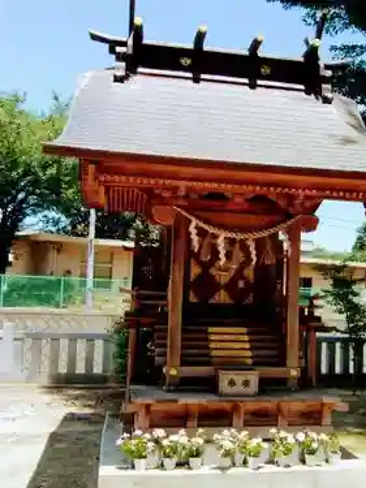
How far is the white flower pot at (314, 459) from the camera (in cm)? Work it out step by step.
Opposite edges: (304, 458), (325, 458)
Real size ≈ 19.6 cm
Apparent size = 325 - 304 = 21 px
Focal length ≈ 600 px
Depth = focal length × real size / apparent size = 600 × 19.6 / 21 = 560.0 cm
